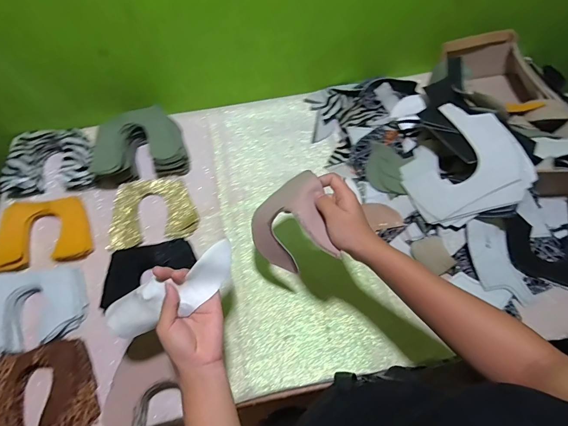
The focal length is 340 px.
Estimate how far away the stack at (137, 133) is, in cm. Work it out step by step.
Endpoints: (89, 167), (187, 150)
Real size ≈ 19.8 cm
Size in the image = √((187 - 89)² + (167 - 150)²) = 99 px
Depth = focal length × real size / size in the image = 340 × 19.8 / 99 = 68.0 cm
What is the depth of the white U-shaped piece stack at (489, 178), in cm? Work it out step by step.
Endpoints: (441, 105), (506, 206)
Real size ≈ 20.7 cm
Size in the image = √((506 - 441)² + (206 - 105)²) = 120 px
Depth = focal length × real size / size in the image = 340 × 20.7 / 120 = 58.6 cm
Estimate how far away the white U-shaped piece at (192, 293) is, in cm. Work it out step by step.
Endpoints: (106, 325), (231, 258)
Real size ≈ 17.0 cm
Size in the image = √((231 - 106)² + (325 - 258)²) = 142 px
Depth = focal length × real size / size in the image = 340 × 17.0 / 142 = 40.7 cm
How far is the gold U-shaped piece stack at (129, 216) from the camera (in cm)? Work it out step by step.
Endpoints: (111, 217), (199, 217)
Real size ≈ 16.6 cm
Size in the image = 199 - 111 = 88 px
Depth = focal length × real size / size in the image = 340 × 16.6 / 88 = 64.1 cm
